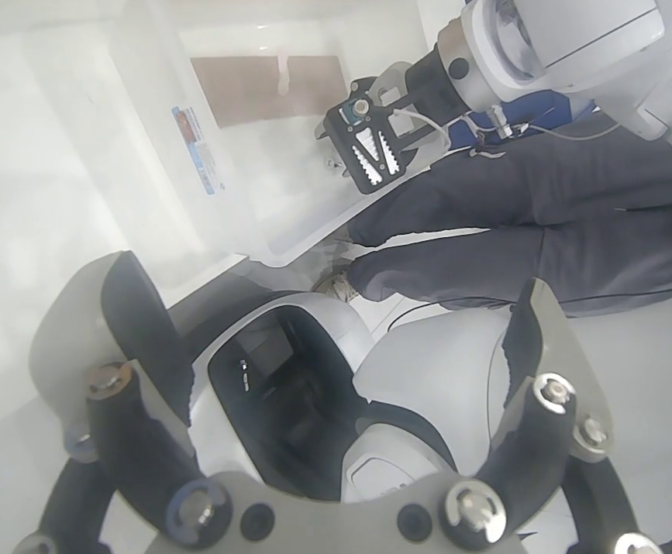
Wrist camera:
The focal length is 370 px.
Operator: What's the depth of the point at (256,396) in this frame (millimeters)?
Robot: roughly 810 millimeters
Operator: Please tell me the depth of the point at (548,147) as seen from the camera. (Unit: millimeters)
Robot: roughly 737 millimeters
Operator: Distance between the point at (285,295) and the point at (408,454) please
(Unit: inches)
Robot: roughly 22.1 inches
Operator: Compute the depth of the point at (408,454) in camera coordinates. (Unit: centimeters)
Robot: roughly 40.9 centimeters
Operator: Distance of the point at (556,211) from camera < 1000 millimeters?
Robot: yes
